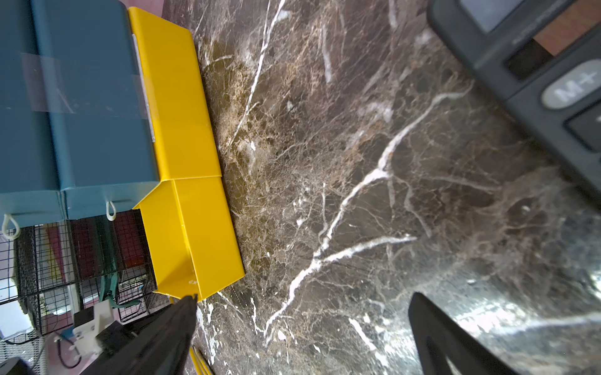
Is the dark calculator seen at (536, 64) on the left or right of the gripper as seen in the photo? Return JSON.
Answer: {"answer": "right"}
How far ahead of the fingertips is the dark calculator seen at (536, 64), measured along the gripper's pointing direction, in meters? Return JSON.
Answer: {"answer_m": 0.032}
